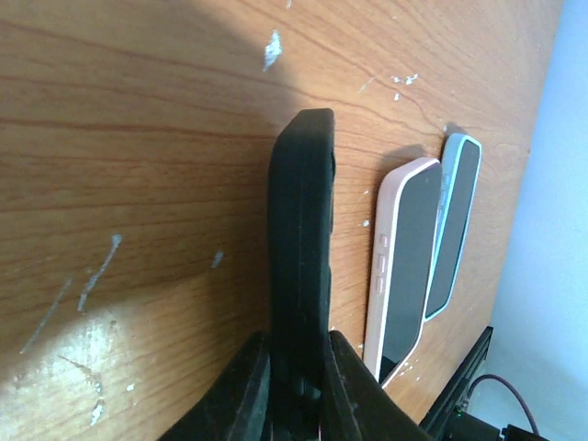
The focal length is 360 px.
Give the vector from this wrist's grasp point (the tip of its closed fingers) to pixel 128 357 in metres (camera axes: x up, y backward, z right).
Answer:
(-0.004, -0.006, -0.047)

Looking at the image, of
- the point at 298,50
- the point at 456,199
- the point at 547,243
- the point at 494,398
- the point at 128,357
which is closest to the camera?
the point at 128,357

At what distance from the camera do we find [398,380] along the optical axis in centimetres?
30.9

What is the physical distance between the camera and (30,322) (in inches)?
3.15

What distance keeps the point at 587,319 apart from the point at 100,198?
0.822m

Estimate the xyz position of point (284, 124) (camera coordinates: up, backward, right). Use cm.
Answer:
(3.5, -13.1, -0.2)

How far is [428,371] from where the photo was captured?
0.392 metres

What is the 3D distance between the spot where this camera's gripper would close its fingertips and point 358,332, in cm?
13.7

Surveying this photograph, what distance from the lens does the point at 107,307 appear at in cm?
9.3

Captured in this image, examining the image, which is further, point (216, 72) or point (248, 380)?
point (216, 72)

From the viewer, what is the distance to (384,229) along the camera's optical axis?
19.4 cm

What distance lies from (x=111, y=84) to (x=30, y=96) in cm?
1.7

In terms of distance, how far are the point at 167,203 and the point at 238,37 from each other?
2.13 inches

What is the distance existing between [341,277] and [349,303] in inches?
0.93

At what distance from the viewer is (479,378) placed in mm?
670

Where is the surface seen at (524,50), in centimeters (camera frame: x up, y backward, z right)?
(20.8, -43.4, 28.4)

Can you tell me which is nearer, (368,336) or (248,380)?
(248,380)

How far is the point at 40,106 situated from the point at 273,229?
5.4 centimetres

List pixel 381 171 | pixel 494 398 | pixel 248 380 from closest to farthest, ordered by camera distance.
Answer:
pixel 248 380 < pixel 381 171 < pixel 494 398

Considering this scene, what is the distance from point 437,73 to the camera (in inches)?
9.26

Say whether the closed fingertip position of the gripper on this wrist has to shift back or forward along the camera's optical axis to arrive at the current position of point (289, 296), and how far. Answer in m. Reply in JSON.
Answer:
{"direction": "back", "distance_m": 0.023}

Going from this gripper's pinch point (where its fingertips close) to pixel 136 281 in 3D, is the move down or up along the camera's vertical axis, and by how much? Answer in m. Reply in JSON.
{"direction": "up", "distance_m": 0.018}

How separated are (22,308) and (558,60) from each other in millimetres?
831

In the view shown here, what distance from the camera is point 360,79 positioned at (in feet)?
0.539

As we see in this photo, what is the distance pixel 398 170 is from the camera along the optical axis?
198 millimetres

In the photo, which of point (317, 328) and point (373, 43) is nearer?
point (317, 328)

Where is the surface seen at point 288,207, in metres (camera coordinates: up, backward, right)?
(0.003, -0.069, 0.000)
